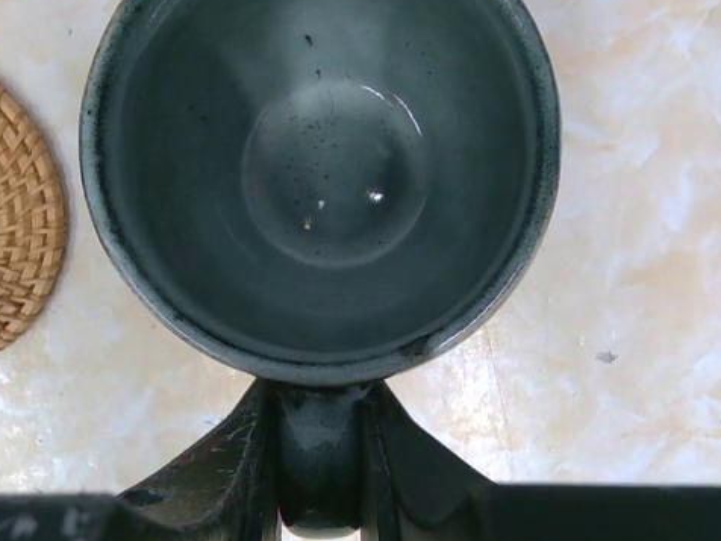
Is it the case that the surface at (615, 290) lies farther from the camera than the surface at (162, 111)? True or false?
Answer:
True
Find how much deeper the surface at (627, 106) is than the surface at (514, 247) in this image.
Answer:
87 millimeters
Roughly how far is the surface at (615, 290) from the surface at (514, 247) in the actual scene?
Answer:
112 millimeters
How far does the camera sit from the surface at (390, 9)?
Answer:
117 millimeters
Can you tell me whether the surface at (388, 9) or the surface at (712, 372) is closer to the camera?
Answer:
The surface at (388, 9)
Give me the direct distance from the surface at (390, 9) to the surface at (627, 106).
Answer:
112 millimeters
